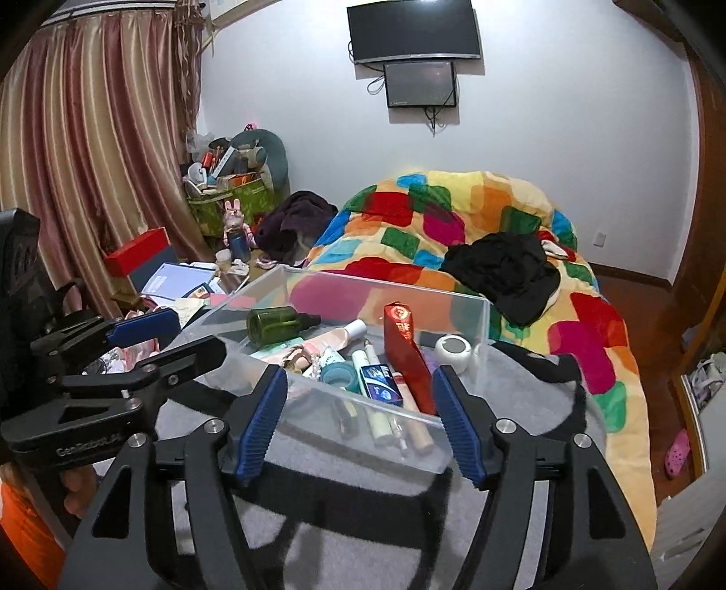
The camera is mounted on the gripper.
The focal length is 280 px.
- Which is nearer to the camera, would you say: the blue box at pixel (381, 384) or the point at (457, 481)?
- The point at (457, 481)
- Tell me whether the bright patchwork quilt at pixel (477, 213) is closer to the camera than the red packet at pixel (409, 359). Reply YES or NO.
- NO
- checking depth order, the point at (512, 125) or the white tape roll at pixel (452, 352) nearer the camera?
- The white tape roll at pixel (452, 352)
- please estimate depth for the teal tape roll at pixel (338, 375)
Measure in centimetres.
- 26.3 centimetres
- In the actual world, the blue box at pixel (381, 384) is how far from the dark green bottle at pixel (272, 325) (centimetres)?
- 13.4 centimetres
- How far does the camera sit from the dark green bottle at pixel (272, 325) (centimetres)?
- 29.3 centimetres
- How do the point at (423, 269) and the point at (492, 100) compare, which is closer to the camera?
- The point at (423, 269)
